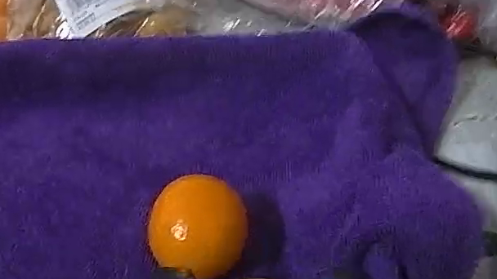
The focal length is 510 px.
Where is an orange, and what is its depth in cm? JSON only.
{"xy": [197, 224], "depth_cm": 14.6}
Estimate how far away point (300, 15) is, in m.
0.237
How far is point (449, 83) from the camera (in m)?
0.202
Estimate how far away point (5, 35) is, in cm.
26.8
